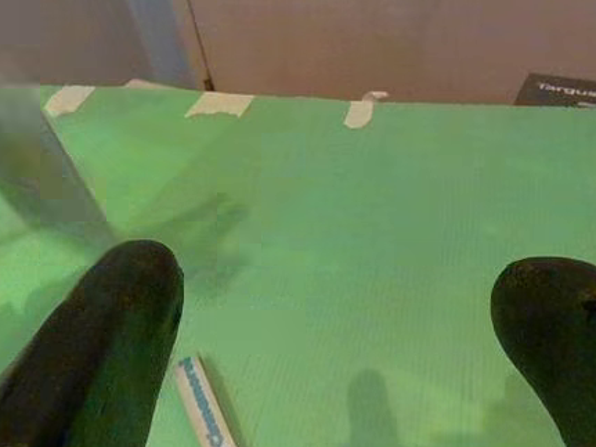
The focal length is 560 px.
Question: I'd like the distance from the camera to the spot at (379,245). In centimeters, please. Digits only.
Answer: 31.3

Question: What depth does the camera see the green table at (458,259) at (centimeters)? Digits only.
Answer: 29.8

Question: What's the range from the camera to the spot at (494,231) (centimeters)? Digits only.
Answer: 31.0

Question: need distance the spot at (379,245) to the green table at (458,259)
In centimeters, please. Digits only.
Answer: 4.4

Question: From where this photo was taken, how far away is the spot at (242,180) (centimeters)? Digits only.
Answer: 36.9

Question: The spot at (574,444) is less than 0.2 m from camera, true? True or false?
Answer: True

